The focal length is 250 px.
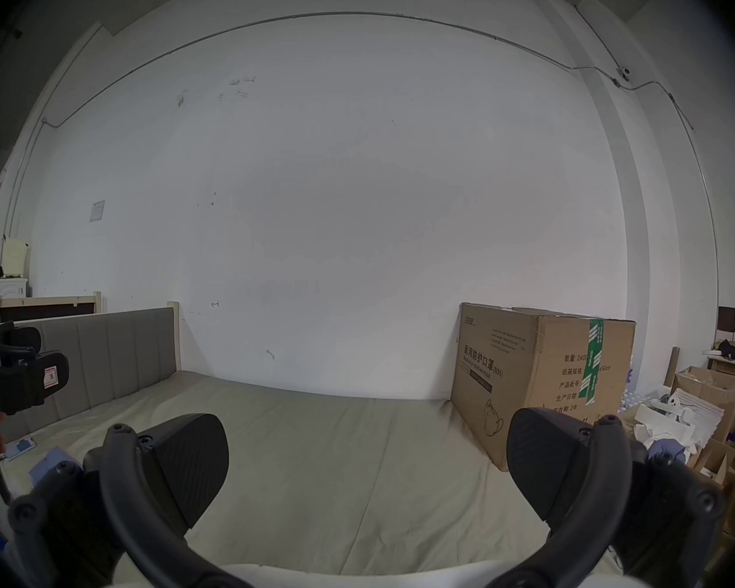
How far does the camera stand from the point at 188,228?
1.171 metres

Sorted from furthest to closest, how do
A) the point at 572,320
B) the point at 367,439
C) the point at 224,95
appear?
the point at 224,95, the point at 367,439, the point at 572,320

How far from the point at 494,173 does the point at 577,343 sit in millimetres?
1015

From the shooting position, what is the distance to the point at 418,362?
3.941 ft

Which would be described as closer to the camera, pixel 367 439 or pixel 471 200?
pixel 367 439

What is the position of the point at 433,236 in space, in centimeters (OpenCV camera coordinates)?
(32.2, -28.4, 118.8)

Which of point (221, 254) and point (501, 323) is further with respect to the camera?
point (221, 254)

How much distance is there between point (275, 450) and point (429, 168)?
4.566 feet

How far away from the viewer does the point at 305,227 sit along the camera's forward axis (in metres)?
1.181

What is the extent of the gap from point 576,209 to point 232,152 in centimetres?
211.3

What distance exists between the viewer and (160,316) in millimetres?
1000

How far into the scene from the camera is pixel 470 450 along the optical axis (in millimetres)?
720

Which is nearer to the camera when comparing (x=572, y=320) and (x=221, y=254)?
(x=572, y=320)

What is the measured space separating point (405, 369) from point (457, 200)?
0.899 meters

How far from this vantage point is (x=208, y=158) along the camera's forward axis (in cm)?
116.5

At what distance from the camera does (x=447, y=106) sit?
3.835ft

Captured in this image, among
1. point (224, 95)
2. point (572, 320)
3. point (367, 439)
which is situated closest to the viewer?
point (572, 320)

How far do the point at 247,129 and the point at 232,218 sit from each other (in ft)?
1.860

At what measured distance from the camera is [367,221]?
1.184 m

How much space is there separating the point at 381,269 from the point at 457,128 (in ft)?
3.059

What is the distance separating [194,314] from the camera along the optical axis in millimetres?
1179

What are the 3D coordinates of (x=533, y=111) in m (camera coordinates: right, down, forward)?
(1.132, -1.239, 1.160)

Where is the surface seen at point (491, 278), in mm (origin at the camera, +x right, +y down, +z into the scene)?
(638, -77, 1192)
